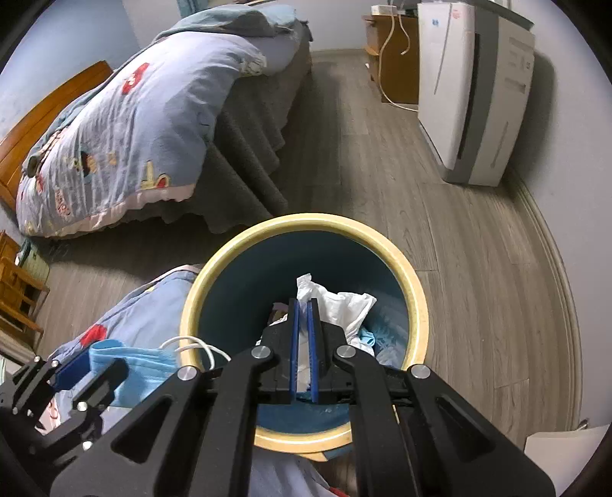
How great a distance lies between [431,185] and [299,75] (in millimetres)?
899

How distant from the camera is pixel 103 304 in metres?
0.610

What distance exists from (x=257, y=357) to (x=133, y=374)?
117 mm

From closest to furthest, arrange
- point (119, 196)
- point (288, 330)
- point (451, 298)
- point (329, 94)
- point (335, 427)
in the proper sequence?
point (288, 330) → point (335, 427) → point (119, 196) → point (451, 298) → point (329, 94)

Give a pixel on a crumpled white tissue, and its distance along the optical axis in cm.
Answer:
[337, 306], 14.2 cm

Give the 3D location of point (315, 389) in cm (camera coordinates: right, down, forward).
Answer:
(0.4, 4.5, 6.7)

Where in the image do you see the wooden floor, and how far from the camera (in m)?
(478, 249), 0.489 m

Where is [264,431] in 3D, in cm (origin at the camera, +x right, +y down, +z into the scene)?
(-3.5, 16.3, 16.4)

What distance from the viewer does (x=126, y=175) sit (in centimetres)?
29.7

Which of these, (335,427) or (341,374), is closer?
(341,374)

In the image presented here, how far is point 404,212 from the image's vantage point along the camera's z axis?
595mm

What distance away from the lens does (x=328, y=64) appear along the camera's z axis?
163.0 centimetres

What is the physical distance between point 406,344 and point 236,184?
1.246 feet

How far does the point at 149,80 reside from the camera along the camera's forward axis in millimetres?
234

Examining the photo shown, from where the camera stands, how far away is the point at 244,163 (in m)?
0.411

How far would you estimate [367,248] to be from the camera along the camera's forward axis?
0.260 meters

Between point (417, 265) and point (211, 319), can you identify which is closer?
point (211, 319)

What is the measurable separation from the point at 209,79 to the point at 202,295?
0.277 metres

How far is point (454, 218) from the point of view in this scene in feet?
1.814
